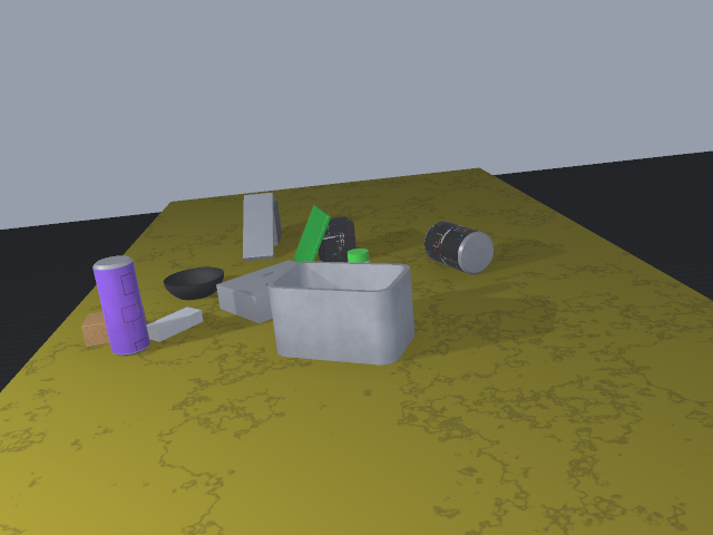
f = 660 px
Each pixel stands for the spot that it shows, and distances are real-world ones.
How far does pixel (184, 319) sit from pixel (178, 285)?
0.196 metres
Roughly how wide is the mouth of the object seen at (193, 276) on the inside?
0.101 metres
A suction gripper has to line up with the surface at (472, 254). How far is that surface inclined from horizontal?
90 degrees
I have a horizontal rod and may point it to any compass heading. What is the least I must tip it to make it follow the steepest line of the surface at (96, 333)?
90 degrees
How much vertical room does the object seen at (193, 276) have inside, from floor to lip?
0.026 metres
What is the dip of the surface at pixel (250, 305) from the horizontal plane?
90 degrees
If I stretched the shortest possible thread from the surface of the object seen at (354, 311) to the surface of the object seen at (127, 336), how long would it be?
0.196 metres
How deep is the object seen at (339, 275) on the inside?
0.091 metres
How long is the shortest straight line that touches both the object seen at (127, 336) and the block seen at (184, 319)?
0.009 metres
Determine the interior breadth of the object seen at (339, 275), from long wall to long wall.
0.098 metres
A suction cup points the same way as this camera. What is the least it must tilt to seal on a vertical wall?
18 degrees
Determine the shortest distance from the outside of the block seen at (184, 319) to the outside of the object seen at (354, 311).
0.171 metres
